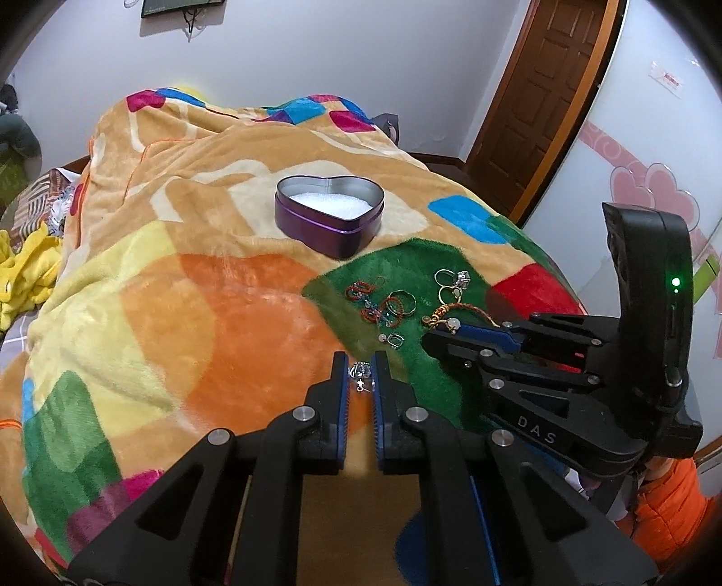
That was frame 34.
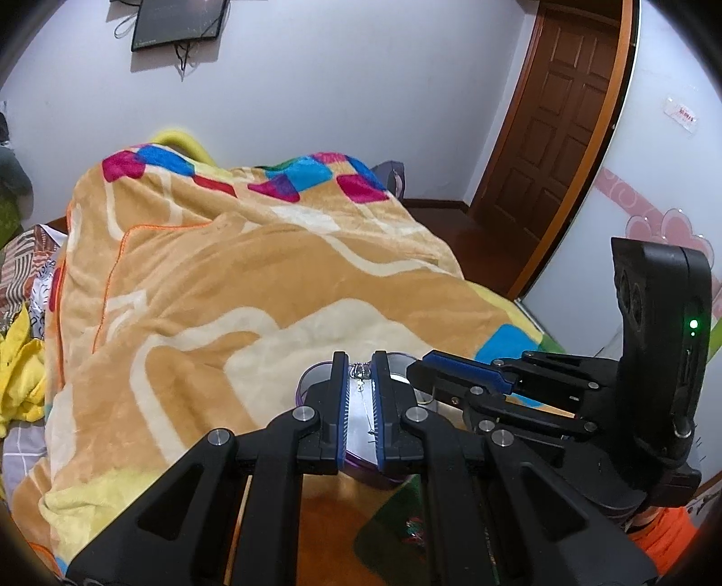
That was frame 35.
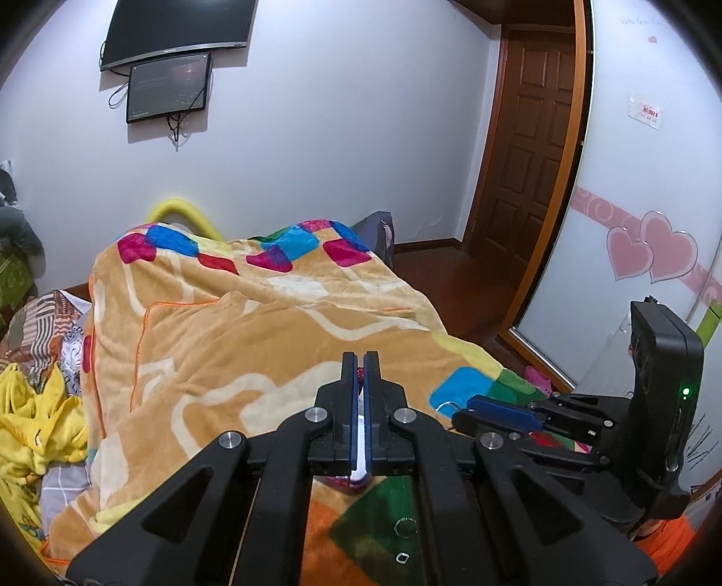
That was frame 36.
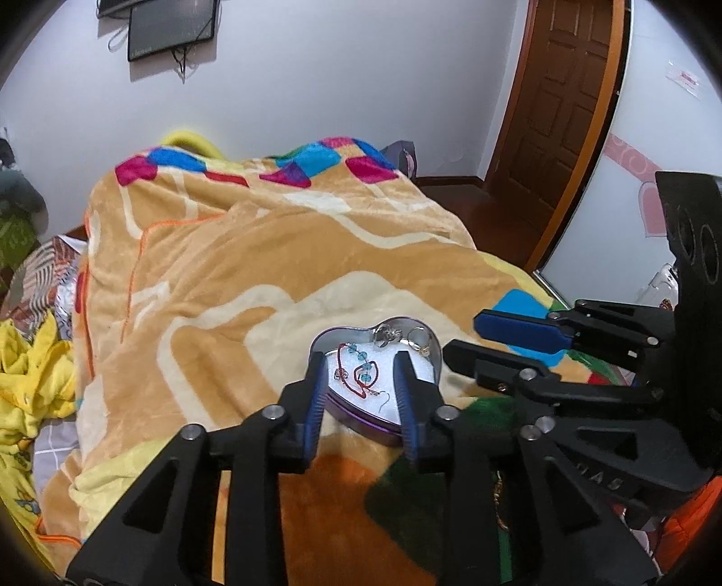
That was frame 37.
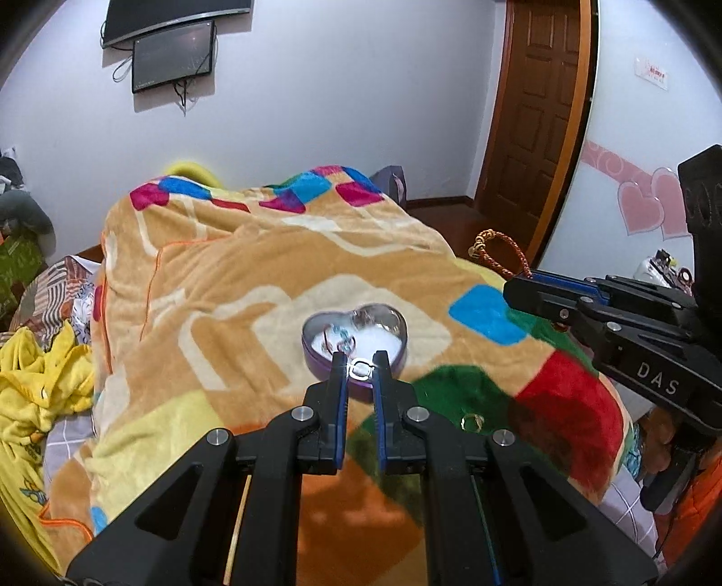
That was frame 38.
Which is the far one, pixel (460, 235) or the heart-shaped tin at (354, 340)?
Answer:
pixel (460, 235)
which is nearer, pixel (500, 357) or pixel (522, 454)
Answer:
pixel (522, 454)
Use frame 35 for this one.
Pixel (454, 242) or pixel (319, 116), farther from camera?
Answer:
pixel (454, 242)
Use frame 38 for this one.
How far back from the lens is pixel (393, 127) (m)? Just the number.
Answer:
1.475
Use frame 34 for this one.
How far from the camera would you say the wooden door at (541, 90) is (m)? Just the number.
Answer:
1.185
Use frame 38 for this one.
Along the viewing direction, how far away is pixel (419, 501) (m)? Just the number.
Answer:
0.152
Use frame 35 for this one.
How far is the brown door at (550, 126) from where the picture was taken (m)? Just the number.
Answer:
1.253
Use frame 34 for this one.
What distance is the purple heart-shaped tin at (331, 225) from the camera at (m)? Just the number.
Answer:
0.201
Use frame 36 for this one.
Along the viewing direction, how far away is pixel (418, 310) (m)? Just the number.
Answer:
0.625
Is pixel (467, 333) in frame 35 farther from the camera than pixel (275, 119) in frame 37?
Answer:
No.
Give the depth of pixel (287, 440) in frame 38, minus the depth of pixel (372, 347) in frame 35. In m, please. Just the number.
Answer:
-0.179
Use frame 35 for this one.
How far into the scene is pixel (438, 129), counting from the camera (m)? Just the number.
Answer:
1.524
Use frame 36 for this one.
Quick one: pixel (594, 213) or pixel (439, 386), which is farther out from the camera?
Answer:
pixel (594, 213)
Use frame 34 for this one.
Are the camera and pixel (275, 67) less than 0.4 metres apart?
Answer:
No.
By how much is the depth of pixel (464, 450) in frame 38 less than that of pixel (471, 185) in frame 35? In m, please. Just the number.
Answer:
1.945
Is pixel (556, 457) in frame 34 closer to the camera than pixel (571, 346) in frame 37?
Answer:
Yes.
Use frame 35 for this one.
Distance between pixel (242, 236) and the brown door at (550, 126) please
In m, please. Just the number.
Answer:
1.958
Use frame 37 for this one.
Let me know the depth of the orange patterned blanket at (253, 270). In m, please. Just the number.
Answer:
0.262
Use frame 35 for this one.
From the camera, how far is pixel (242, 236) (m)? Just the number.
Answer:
0.279
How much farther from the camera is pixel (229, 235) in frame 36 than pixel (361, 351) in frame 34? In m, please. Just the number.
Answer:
1.189
